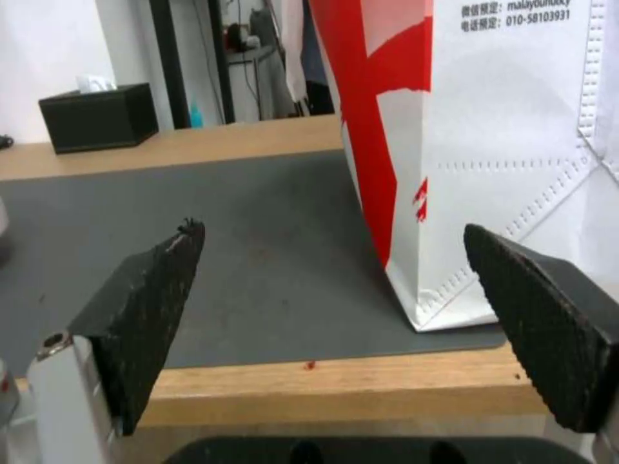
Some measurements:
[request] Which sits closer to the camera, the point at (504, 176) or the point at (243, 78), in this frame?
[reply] The point at (504, 176)
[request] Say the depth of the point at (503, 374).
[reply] 20.9 cm
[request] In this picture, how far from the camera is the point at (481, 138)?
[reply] 19.4 cm
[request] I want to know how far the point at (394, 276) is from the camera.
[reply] 24.8 cm
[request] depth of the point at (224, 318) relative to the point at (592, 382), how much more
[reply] 19.6 cm
